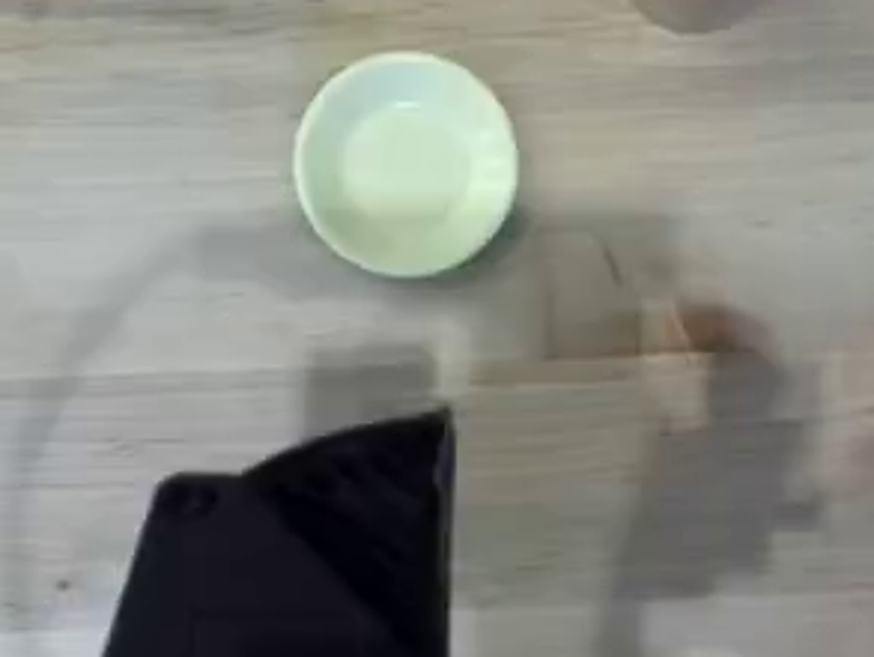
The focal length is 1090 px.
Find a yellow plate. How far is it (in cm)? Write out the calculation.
Location: (404, 132)
Edges: (293, 164), (517, 164)
Apparent size = 517 - 293 = 224 px
Real size: about 8.0 cm
Depth = focal length * real size / apparent size = 1090 * 8.0 / 224 = 38.9 cm
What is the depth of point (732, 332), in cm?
40.5
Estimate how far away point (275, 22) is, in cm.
39.4
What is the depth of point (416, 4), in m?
0.396
